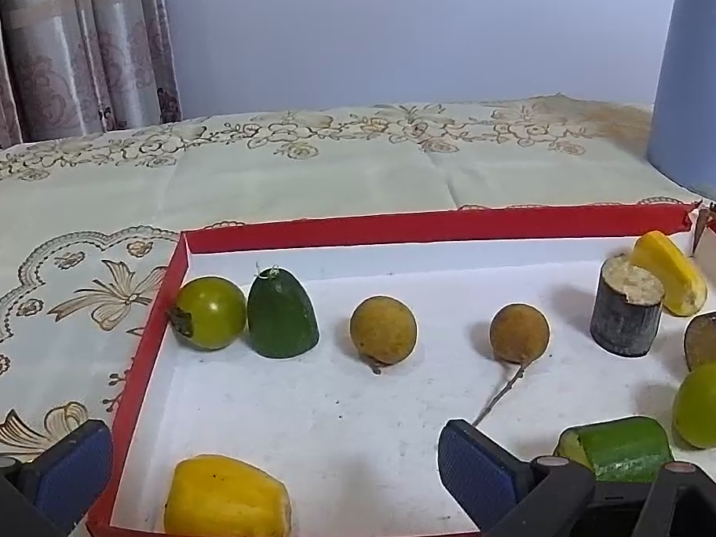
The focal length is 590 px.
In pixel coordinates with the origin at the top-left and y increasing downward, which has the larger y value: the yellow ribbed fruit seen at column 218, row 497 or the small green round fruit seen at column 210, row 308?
the yellow ribbed fruit

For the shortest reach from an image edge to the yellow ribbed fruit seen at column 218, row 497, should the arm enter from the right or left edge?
left

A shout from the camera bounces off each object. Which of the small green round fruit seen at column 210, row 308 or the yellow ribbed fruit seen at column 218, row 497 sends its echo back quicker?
the yellow ribbed fruit

